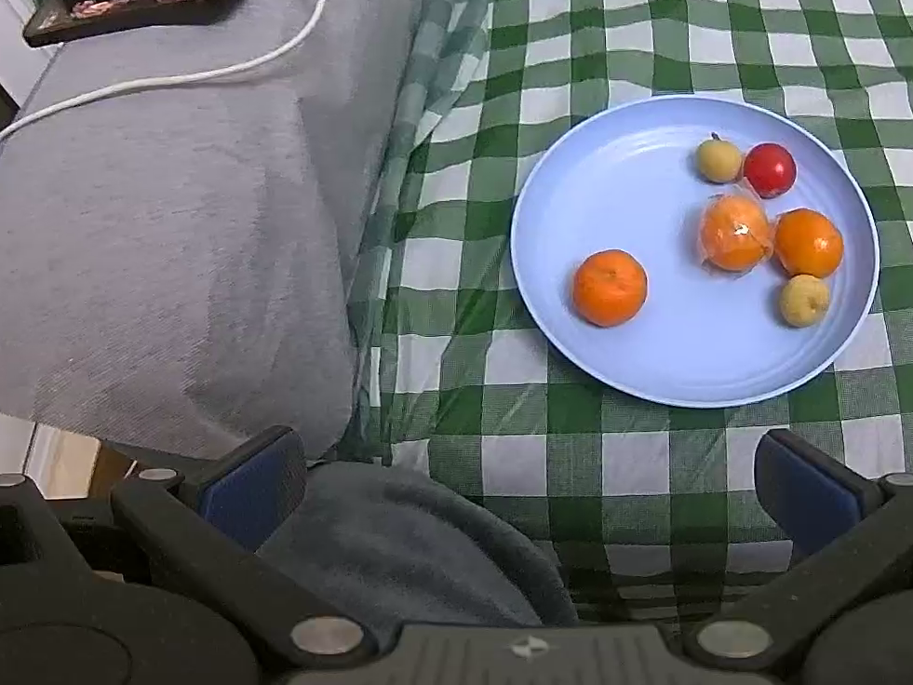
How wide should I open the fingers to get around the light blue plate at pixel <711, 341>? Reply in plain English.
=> Roughly 19.7 cm.
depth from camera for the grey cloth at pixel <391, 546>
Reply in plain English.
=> 27.1 cm, roughly.
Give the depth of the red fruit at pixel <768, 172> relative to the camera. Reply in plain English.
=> I'd say 37.4 cm.
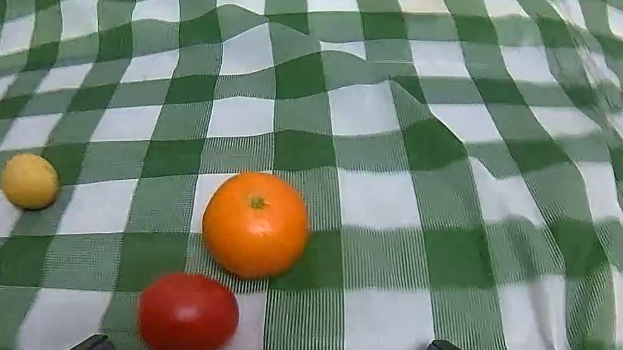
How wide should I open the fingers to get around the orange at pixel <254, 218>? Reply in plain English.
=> Roughly 3.6 cm.
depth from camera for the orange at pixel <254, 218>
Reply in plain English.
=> 15.9 cm, roughly.
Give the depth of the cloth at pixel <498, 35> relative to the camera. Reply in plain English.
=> I'd say 26.4 cm.
